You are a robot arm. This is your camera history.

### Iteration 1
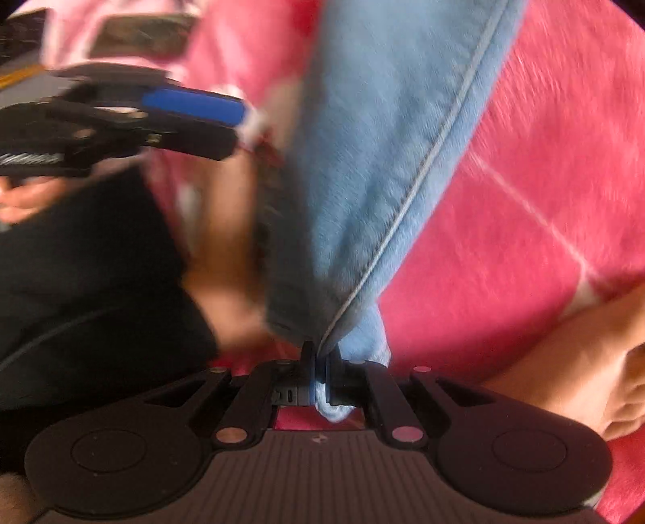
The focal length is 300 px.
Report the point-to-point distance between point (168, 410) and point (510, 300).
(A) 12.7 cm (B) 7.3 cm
(A) 12.7 cm
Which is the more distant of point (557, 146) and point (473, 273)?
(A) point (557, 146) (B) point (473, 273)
(B) point (473, 273)
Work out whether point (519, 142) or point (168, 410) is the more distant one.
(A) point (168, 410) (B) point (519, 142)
(B) point (519, 142)
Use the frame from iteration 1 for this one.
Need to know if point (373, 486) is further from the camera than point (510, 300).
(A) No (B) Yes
(A) No

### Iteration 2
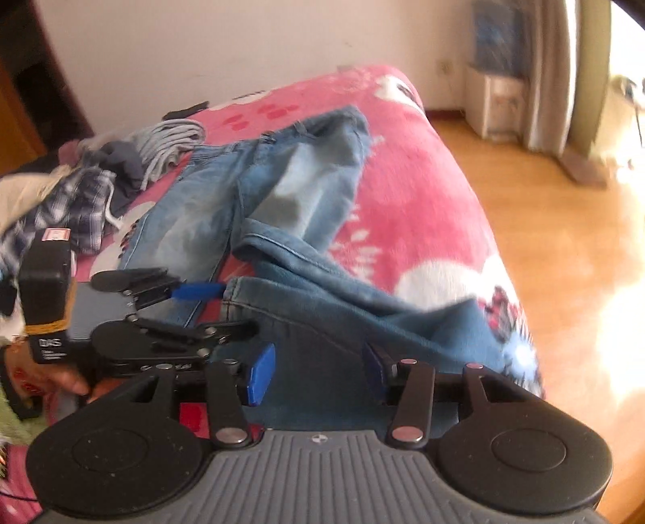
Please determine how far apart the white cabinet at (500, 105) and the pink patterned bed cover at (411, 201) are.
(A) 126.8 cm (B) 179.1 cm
(A) 126.8 cm
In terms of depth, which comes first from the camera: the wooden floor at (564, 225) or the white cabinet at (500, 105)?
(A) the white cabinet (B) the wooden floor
(B) the wooden floor
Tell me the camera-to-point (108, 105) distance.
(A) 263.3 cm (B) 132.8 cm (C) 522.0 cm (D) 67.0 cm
(B) 132.8 cm

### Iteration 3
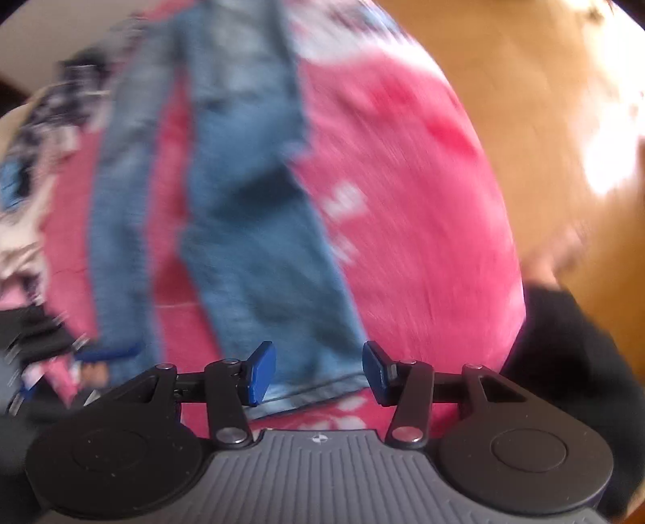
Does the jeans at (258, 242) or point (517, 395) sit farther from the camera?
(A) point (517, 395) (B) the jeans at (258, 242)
(B) the jeans at (258, 242)
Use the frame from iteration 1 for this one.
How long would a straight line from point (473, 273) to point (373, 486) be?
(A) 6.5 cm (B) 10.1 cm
(B) 10.1 cm

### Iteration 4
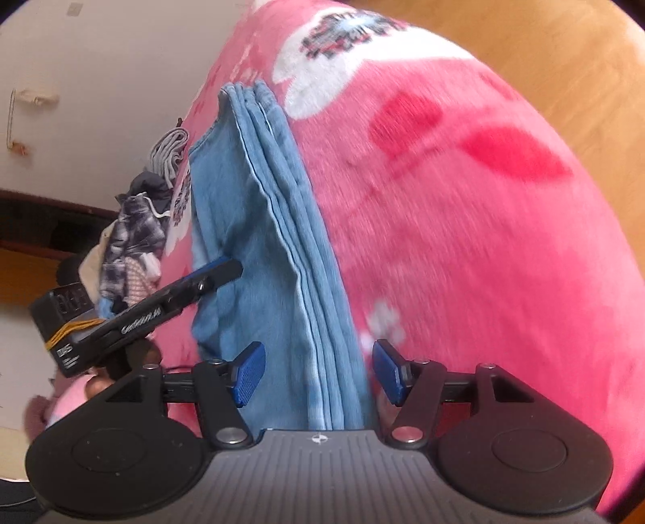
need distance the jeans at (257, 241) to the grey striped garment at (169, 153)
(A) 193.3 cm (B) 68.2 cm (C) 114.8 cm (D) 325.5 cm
(B) 68.2 cm

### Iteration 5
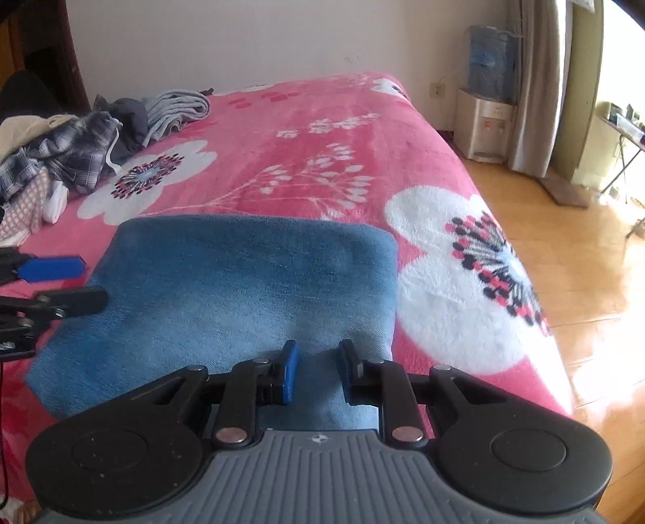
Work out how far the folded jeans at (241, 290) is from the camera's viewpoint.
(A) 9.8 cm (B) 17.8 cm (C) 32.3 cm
(B) 17.8 cm
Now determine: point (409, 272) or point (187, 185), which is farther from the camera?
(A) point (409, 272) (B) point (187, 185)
(B) point (187, 185)
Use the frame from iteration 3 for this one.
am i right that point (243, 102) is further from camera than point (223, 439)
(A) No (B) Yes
(B) Yes

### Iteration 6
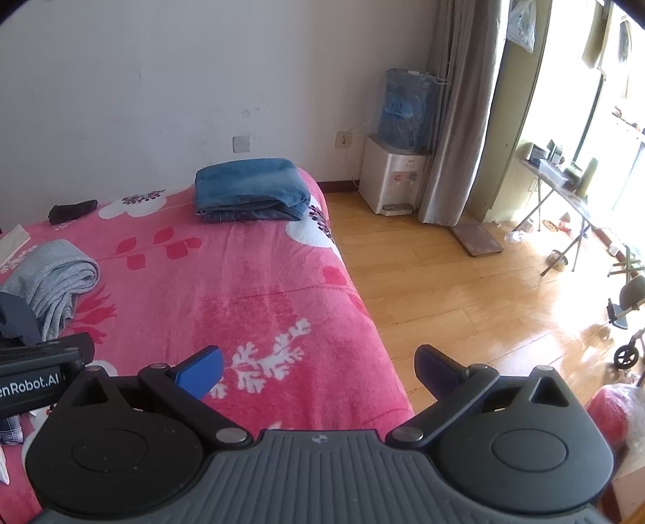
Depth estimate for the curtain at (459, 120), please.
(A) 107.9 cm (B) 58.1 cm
(A) 107.9 cm
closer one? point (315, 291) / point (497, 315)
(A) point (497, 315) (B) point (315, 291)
(B) point (315, 291)
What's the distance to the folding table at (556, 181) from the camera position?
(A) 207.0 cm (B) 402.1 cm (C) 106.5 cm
(C) 106.5 cm
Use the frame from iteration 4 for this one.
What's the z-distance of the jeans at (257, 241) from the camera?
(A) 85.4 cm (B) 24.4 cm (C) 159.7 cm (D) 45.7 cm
(B) 24.4 cm
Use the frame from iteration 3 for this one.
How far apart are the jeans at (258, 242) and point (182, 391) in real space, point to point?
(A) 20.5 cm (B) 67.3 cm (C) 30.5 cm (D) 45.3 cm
(A) 20.5 cm
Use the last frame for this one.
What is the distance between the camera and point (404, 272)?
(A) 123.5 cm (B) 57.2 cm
(A) 123.5 cm
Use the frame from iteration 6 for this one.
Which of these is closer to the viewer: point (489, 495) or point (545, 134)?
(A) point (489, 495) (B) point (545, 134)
(A) point (489, 495)
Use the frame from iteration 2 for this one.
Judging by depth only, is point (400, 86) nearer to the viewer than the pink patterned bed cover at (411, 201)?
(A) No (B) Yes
(A) No
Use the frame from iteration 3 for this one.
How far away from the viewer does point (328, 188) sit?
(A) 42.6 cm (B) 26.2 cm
(B) 26.2 cm
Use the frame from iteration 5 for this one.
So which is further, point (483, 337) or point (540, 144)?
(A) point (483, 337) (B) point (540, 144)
(B) point (540, 144)
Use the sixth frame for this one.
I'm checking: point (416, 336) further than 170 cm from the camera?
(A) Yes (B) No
(B) No
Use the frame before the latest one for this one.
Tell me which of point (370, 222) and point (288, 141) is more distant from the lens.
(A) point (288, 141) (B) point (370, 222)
(A) point (288, 141)
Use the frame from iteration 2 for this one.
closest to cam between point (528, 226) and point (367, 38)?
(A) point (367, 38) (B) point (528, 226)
(B) point (528, 226)
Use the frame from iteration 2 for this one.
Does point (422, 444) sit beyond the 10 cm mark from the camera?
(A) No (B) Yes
(A) No
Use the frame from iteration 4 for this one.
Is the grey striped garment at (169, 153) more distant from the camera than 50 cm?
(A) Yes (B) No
(A) Yes
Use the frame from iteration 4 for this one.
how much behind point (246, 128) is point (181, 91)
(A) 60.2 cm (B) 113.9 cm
(B) 113.9 cm
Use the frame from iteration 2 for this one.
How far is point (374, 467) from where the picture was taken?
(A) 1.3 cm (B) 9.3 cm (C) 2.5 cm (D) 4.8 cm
(D) 4.8 cm
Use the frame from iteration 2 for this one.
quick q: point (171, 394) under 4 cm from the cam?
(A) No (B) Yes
(A) No
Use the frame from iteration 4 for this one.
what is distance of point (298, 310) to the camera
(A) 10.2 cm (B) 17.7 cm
(B) 17.7 cm
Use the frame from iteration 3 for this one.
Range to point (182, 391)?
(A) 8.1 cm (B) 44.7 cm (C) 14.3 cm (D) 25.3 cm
(A) 8.1 cm
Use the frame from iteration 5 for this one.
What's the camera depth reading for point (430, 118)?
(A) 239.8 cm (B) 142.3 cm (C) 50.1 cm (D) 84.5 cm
(B) 142.3 cm
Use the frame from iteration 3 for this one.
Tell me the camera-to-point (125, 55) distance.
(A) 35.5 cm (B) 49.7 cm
(B) 49.7 cm
